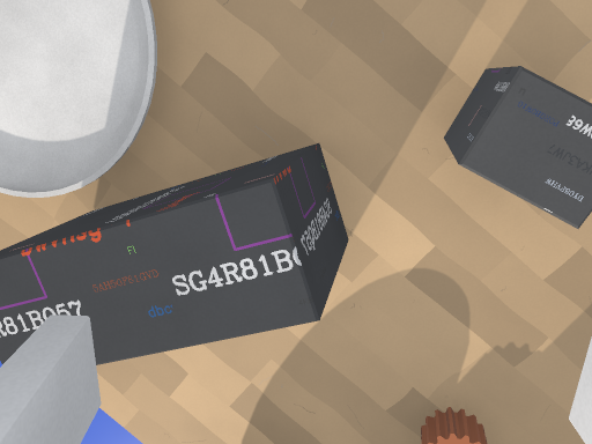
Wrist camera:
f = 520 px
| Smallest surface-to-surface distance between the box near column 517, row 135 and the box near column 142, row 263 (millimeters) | 47 |
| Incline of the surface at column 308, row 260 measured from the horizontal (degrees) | 90 |
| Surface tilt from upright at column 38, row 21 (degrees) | 90 |
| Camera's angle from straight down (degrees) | 20 |
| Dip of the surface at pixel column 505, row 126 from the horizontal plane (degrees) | 0 |
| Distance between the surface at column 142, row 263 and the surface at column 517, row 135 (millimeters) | 110 |
